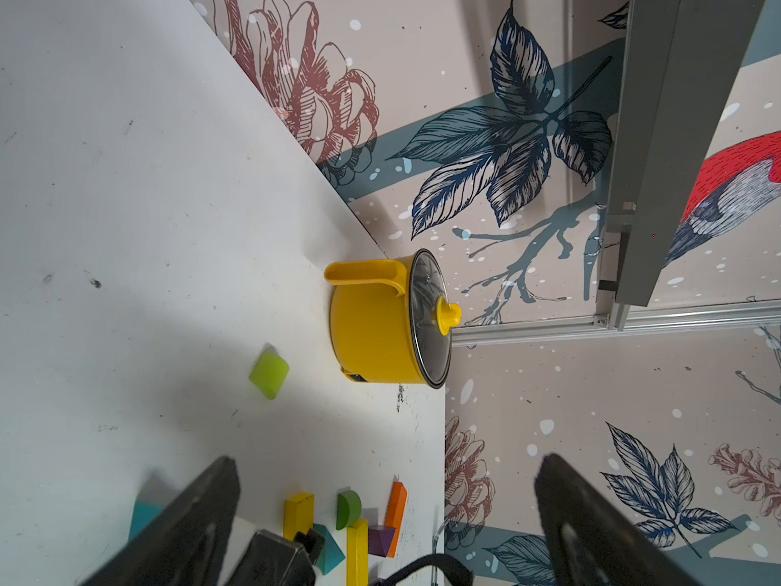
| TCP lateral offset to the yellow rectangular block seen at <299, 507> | 87 millimeters left |
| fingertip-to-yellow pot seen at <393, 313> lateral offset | 9 millimeters right |
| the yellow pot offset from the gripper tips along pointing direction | 275 millimeters |
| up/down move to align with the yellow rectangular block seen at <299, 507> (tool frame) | 256 millimeters down |
